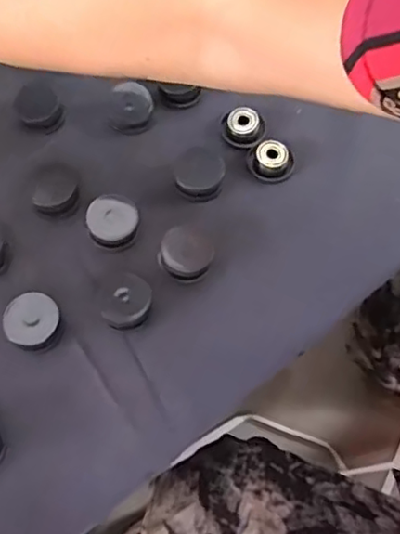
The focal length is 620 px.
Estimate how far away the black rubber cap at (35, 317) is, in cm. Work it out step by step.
Endpoints: (1, 320), (61, 320)
Real size ~ 3.6 cm
Size in the image = 61 - 1 = 60 px
Depth = focal length * real size / size in the image = 620 * 3.6 / 60 = 37.2 cm
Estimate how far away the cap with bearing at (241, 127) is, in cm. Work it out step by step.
Endpoints: (222, 127), (265, 127)
Real size ~ 3.0 cm
Size in the image = 265 - 222 = 43 px
Depth = focal length * real size / size in the image = 620 * 3.0 / 43 = 43.3 cm
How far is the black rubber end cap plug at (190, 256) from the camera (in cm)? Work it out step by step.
Endpoints: (158, 253), (215, 253)
Real size ~ 3.7 cm
Size in the image = 215 - 158 = 57 px
Depth = focal length * real size / size in the image = 620 * 3.7 / 57 = 40.2 cm
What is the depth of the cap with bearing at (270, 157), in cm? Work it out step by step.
Endpoints: (247, 161), (293, 161)
Real size ~ 3.2 cm
Size in the image = 293 - 247 = 46 px
Depth = focal length * real size / size in the image = 620 * 3.2 / 46 = 43.1 cm
